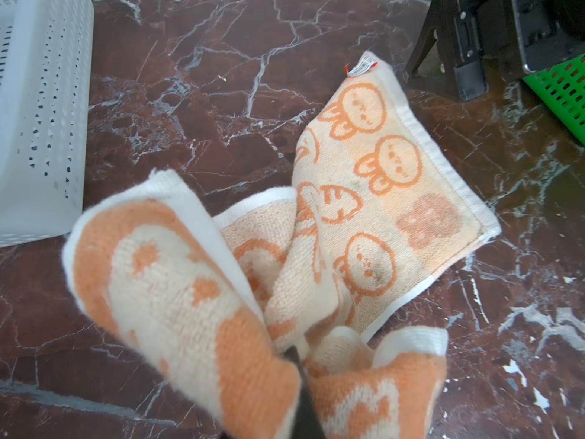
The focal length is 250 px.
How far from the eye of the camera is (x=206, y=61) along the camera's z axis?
28.0 cm

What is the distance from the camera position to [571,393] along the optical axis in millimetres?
195

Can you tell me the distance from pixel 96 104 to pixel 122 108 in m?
0.030

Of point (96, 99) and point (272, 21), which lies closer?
point (96, 99)

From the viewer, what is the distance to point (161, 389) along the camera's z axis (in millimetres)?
178

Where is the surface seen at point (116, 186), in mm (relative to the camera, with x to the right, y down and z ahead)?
(-166, -29, 226)

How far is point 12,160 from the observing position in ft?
0.383

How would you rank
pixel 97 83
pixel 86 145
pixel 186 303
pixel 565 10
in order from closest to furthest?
pixel 186 303 → pixel 565 10 → pixel 86 145 → pixel 97 83

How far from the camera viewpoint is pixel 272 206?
0.112m

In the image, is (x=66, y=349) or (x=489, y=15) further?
(x=66, y=349)

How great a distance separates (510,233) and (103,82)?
16.91 inches

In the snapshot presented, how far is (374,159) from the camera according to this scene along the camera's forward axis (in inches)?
9.26

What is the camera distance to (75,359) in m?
0.180

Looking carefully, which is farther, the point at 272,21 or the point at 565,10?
the point at 272,21

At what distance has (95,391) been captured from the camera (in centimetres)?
17.5

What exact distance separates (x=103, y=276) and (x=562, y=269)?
321 mm

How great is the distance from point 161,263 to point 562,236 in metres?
0.320

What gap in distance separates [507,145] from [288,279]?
0.283 metres

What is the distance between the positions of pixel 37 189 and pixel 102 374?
0.430ft

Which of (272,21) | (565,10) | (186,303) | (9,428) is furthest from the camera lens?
(272,21)

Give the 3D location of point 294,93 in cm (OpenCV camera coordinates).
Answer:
(0.2, -12.7, 27.1)

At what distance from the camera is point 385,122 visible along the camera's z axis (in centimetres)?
24.9

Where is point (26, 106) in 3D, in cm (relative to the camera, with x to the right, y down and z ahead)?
(-14.9, -5.9, 13.1)
